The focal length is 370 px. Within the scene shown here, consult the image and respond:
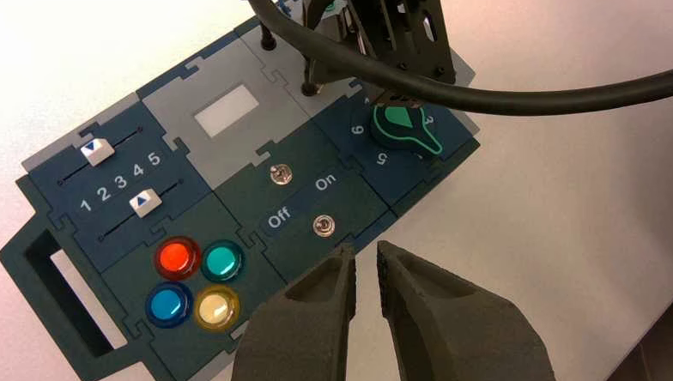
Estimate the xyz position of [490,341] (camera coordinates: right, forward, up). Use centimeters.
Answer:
(3.0, 7.0, -2.9)

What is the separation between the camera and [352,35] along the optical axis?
0.690 feet

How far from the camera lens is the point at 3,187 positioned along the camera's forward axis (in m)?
0.36

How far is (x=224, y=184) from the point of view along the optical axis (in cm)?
29.2

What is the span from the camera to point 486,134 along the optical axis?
41.5 centimetres

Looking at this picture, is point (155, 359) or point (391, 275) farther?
point (155, 359)

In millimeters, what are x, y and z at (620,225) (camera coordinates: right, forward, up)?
(312, 401, -38)

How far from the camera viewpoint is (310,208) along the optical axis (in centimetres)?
29.2

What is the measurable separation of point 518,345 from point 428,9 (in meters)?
0.19

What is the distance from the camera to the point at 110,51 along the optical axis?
402 mm

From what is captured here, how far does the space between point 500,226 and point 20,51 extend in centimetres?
53.8

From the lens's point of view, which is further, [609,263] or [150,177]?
[609,263]

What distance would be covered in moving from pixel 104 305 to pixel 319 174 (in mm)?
182

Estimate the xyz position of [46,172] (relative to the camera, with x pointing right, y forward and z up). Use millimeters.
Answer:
(-220, 283, 14)

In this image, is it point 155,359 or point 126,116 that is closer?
point 155,359

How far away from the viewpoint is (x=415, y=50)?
18.8 cm

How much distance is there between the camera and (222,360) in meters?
0.26

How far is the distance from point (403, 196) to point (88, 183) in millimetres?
243

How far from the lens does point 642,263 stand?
39.3 centimetres

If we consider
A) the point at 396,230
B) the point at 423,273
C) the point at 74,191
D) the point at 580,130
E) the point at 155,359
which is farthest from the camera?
the point at 580,130

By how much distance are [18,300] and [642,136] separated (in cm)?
67.4

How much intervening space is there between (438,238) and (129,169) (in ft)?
0.95

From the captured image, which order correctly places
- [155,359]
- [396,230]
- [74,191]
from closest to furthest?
[155,359] < [74,191] < [396,230]
